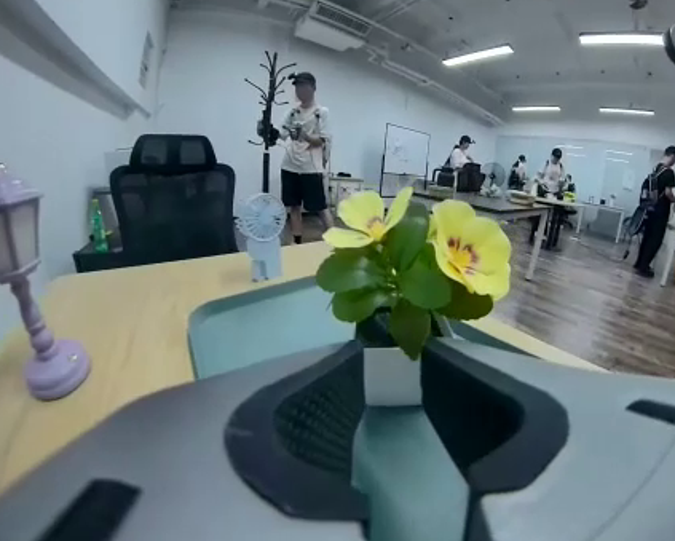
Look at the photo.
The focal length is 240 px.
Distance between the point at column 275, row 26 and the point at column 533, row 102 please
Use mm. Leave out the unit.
7055

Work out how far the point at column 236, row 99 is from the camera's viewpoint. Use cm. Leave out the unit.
295

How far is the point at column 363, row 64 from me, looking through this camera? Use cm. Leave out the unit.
343

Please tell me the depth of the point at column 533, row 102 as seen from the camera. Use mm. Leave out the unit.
4416

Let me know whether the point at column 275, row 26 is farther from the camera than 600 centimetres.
no

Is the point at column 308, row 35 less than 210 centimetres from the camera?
no

